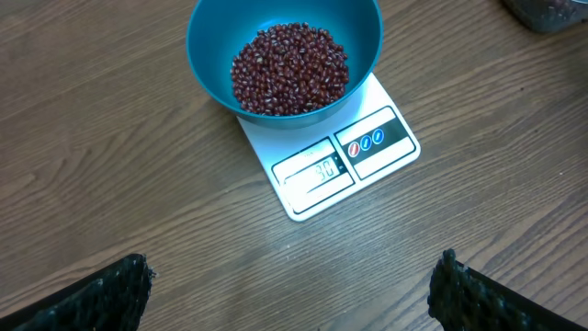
- the blue bowl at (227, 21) up/down from approach axis (gripper frame) (m): up by 0.071
- forward TCP travel left to the blue bowl (m): 0.259
- the blue bowl left-right relation to gripper: left
- the white scale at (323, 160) left-right offset from the fingertips (m): right by 0.029
- axial distance tip to the white scale (m): 0.204
